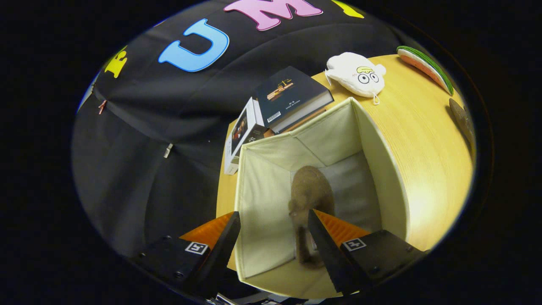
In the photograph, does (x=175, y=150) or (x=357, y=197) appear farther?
(x=175, y=150)

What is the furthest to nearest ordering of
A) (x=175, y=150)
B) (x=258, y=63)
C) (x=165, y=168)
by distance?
(x=175, y=150) > (x=165, y=168) > (x=258, y=63)

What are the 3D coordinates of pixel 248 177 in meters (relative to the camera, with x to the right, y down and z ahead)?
(-0.045, 0.038, 0.233)

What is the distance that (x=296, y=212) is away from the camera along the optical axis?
0.284 meters

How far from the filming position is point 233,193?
1.677 feet

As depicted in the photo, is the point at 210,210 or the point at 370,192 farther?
the point at 210,210

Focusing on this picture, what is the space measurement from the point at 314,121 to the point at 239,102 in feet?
2.002

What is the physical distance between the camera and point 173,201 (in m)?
0.643

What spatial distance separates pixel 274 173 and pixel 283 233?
149 millimetres

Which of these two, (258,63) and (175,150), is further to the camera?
(175,150)

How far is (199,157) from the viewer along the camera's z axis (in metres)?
0.903

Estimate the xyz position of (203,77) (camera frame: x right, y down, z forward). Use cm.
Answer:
(-34.1, -44.3, 49.0)

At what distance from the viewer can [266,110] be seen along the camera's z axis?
34.4 centimetres

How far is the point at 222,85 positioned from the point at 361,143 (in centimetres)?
65.3

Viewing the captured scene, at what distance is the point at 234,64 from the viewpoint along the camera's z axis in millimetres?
472

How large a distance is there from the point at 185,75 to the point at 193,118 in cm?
30.9

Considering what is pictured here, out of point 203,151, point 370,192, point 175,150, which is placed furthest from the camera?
point 203,151

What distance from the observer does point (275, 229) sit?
0.766 feet

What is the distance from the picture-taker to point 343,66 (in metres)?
0.262

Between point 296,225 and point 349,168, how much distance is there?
184 millimetres

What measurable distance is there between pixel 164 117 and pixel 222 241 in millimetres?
875

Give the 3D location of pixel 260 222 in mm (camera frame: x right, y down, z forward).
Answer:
(-24, 126, 214)

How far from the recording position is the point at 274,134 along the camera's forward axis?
34.7 cm
